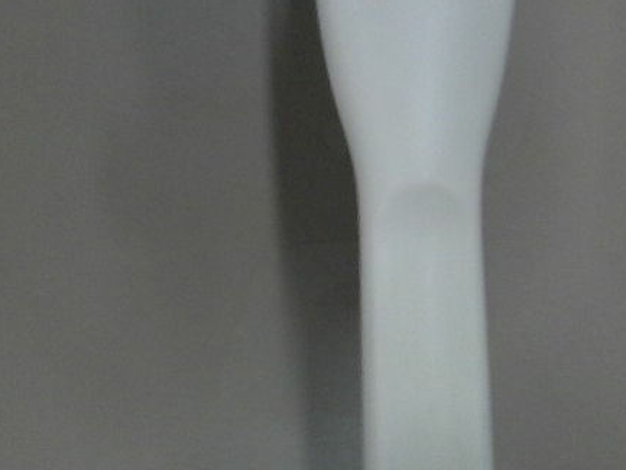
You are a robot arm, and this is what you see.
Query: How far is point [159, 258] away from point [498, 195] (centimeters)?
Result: 13.5 centimeters
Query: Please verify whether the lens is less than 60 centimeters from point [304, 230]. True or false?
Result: True
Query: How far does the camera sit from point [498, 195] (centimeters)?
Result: 25.9 centimeters
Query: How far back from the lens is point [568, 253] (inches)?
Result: 10.3 inches
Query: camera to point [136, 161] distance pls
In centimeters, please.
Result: 26.0 centimeters
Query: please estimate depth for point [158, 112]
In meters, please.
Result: 0.257 meters
